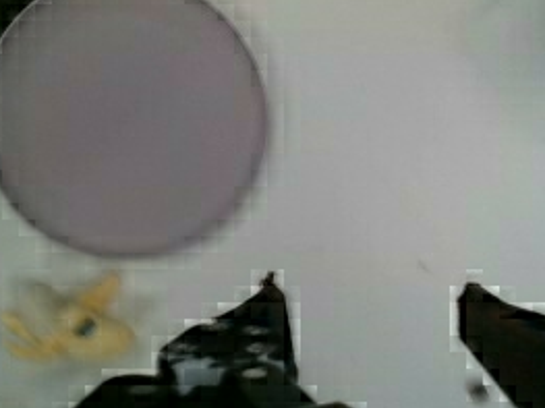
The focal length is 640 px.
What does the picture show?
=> A blurry view from above of a pale surface with a round lilac plate, a small yellow toy-like object and two dark gripper fingers at the bottom edge.
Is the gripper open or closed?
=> Open.
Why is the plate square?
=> It isn't square; it's round.
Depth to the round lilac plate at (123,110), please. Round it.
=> Looks like 51 centimetres.
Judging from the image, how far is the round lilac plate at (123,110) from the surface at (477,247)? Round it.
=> They're about 32 centimetres apart.
